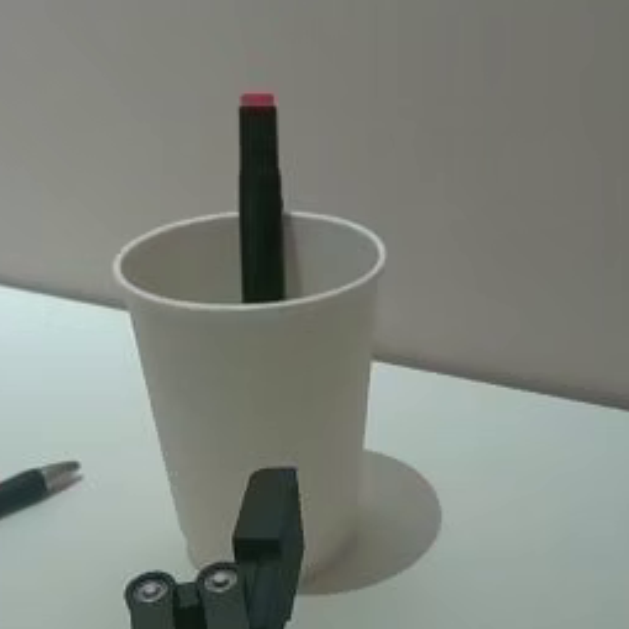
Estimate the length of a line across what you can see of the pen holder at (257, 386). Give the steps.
Physical span ~ 7.0 cm
Edges: (146, 384), (365, 394)
Apparent span = sqrt((365 - 146)**2 + (394 - 384)**2) = 219 px
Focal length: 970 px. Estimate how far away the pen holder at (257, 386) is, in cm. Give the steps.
Distance from the camera = focal length * physical span / apparent span = 970 * 7.0 / 219 = 31.0 cm
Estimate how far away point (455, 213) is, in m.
0.454
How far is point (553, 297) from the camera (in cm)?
45.1
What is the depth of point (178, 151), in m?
0.499
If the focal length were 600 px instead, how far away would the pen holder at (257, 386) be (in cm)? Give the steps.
Distance from the camera = focal length * physical span / apparent span = 600 * 7.0 / 219 = 19.2 cm
